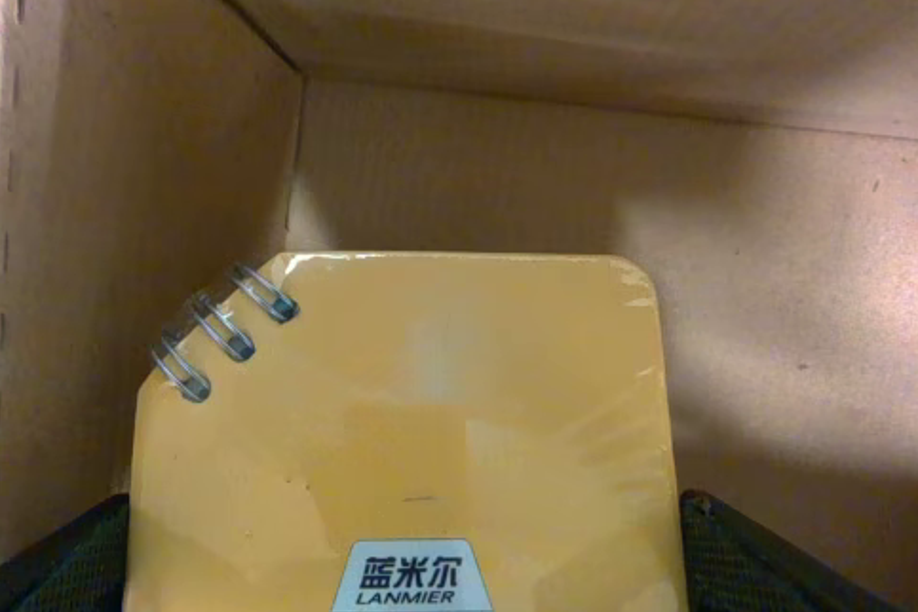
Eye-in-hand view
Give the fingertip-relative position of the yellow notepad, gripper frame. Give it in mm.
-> 1 millimetre to the right, 13 millimetres up, 5 millimetres back.
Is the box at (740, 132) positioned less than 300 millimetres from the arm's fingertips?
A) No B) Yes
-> B
